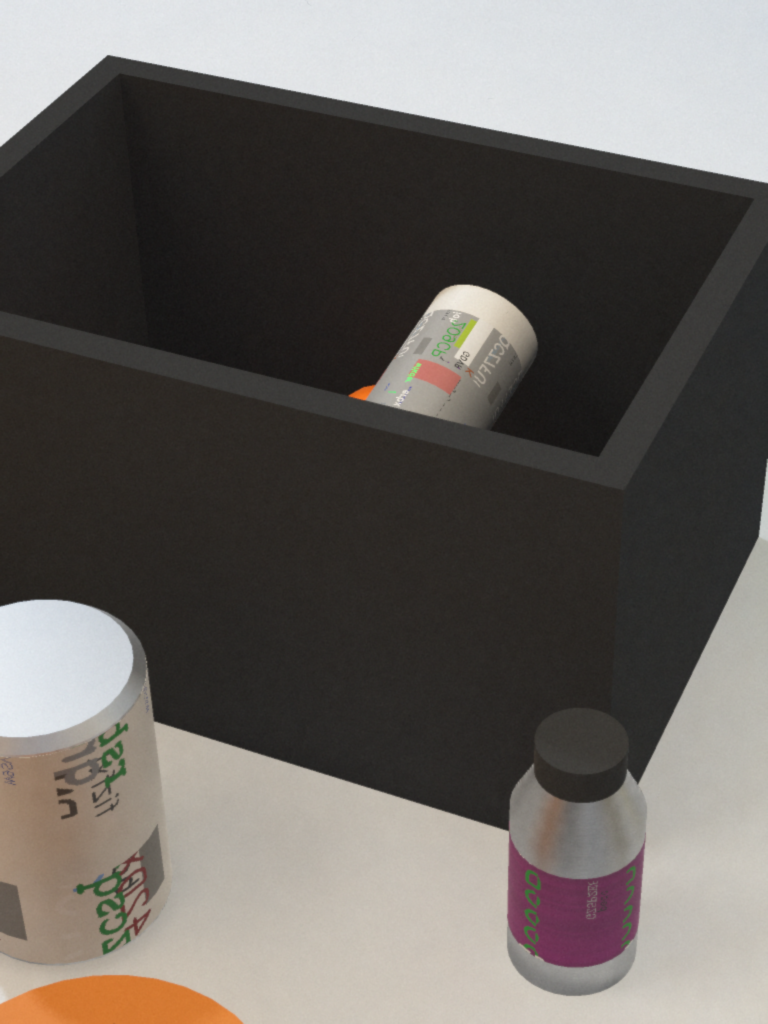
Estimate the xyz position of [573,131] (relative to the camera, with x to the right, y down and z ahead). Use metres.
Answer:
(0.106, -0.212, 1.200)

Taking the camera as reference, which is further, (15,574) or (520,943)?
(15,574)

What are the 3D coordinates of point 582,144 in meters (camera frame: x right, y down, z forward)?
(0.110, -0.203, 1.188)

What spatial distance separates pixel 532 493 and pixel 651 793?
168 mm

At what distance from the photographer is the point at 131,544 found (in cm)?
78.3

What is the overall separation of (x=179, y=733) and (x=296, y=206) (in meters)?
0.228

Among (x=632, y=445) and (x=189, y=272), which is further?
(x=189, y=272)

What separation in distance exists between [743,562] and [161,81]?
1.032ft

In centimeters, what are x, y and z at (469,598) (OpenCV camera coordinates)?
(2.9, 2.9, 72.7)

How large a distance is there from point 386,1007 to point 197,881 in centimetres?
8.9

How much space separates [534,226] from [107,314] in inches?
7.92

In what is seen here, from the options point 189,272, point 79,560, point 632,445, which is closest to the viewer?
point 632,445

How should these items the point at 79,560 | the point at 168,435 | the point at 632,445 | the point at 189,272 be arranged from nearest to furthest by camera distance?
the point at 632,445 → the point at 168,435 → the point at 79,560 → the point at 189,272

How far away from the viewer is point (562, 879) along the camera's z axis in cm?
69.4

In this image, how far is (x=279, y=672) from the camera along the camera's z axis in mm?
791

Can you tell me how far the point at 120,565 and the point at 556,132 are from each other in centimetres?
50.6

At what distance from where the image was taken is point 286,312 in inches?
36.93

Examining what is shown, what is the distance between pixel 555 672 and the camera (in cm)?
73.1

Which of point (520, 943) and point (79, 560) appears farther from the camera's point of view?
point (79, 560)

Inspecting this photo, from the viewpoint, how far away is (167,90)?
2.931ft

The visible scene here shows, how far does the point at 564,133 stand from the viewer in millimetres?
1198

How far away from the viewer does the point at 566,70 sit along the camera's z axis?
1.257 metres

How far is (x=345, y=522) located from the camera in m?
0.731
